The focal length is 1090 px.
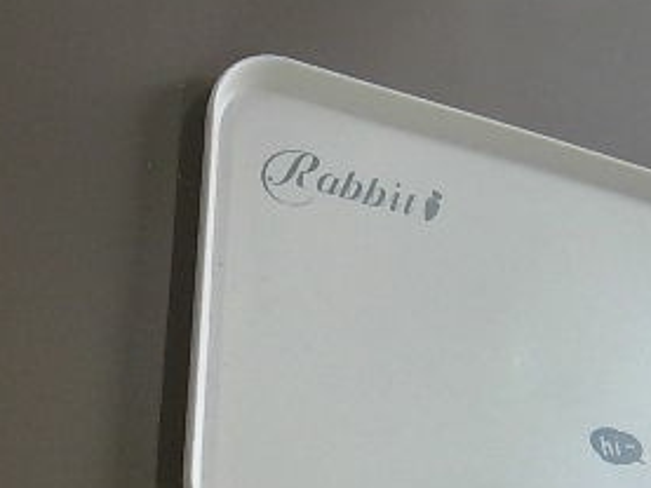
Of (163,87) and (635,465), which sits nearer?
(163,87)

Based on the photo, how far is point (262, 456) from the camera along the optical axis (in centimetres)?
40.1

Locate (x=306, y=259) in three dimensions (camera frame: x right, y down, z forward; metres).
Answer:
(-0.008, 0.006, 0.448)

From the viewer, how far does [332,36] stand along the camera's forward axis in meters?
0.507

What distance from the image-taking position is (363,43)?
0.514m

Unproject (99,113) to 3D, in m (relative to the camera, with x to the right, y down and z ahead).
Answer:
(-0.089, -0.051, 0.431)

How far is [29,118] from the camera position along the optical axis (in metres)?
0.415

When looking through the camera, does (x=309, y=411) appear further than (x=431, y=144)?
No

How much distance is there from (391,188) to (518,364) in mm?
93

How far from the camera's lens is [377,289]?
0.458 m

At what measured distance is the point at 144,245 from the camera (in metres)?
0.416

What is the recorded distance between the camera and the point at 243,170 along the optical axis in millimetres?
451

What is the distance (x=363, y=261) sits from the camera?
1.514 feet

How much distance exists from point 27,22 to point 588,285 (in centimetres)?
27.4

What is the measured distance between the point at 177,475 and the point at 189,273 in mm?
81

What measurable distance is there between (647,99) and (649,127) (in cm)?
1.7

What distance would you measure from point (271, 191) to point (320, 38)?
0.287 feet

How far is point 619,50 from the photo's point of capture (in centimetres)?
59.8

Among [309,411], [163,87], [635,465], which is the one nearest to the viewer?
[309,411]

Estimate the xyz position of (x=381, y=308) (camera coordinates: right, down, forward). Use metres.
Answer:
(0.023, 0.027, 0.456)

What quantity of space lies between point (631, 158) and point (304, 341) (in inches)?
8.81

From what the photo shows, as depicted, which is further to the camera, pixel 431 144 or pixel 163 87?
pixel 431 144

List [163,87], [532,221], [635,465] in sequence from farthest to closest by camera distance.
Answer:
[532,221], [635,465], [163,87]
